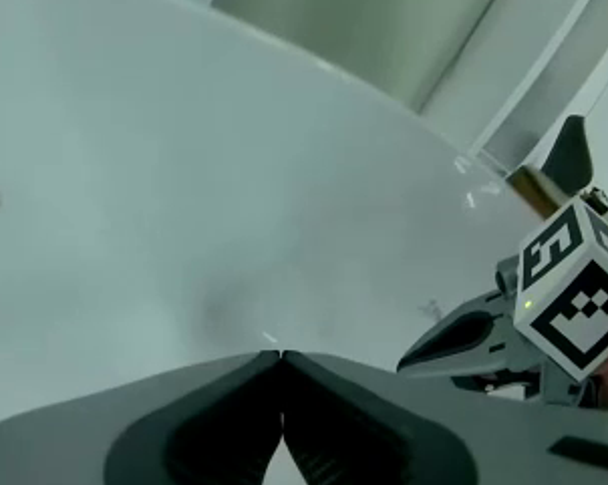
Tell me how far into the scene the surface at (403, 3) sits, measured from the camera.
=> 53.8 cm
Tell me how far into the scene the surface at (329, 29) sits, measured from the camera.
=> 51.1 cm
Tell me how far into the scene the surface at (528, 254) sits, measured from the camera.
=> 19.0 cm
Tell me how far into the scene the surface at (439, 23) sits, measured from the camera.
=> 64.0 cm
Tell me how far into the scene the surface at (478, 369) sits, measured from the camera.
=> 19.3 cm
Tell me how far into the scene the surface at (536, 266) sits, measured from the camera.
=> 17.3 cm
